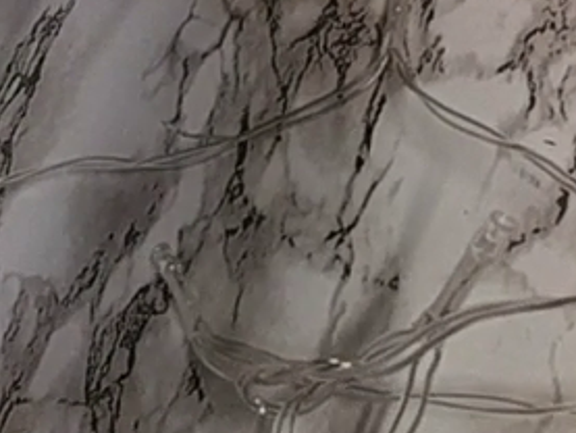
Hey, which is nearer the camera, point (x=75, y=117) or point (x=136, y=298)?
point (x=136, y=298)
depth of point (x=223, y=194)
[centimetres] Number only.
14.8
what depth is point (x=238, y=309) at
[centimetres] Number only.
13.9
